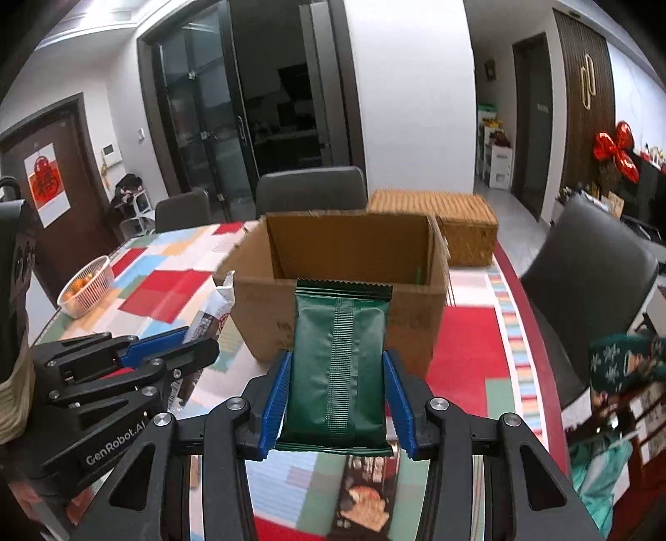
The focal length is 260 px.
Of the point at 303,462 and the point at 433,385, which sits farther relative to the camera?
the point at 433,385

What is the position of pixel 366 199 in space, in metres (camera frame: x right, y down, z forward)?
(0.090, -0.260, 0.733)

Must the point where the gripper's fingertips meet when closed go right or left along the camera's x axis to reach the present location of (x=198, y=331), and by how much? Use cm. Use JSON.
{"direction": "left", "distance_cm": 8.6}

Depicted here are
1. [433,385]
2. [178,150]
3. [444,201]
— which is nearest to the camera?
[433,385]

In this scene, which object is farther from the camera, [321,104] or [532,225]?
[532,225]

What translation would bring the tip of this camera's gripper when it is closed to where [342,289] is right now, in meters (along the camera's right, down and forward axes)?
(0.002, -0.035, 0.007)

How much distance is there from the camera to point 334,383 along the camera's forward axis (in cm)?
10.8

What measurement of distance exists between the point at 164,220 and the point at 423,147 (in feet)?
4.16

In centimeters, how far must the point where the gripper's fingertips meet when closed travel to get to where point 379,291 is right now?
4.1

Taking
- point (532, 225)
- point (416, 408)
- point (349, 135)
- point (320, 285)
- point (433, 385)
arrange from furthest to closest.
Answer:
point (532, 225) → point (349, 135) → point (433, 385) → point (320, 285) → point (416, 408)

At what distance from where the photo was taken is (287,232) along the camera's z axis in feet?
1.17

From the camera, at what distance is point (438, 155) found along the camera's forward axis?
1.13 m

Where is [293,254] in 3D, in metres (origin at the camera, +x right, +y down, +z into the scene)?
(-0.065, -0.048, 0.380)

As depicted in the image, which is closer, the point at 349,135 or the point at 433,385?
the point at 433,385

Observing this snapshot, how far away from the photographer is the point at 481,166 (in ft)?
9.87

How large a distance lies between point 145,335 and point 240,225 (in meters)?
0.44

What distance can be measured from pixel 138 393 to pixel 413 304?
19.3 centimetres

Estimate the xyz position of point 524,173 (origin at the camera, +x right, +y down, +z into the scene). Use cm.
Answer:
(240.6, -145.8, 240.5)

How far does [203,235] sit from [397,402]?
0.80m

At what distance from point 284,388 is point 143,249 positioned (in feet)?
3.22

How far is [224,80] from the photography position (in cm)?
111.8

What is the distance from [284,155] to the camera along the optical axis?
1905 millimetres

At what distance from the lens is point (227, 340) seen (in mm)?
373

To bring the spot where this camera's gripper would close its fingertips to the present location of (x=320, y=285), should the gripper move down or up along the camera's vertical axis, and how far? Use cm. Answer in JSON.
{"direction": "up", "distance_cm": 3.7}

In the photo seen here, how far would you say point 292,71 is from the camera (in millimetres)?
1361

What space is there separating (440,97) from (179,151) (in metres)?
1.81

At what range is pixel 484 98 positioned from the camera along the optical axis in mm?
2770
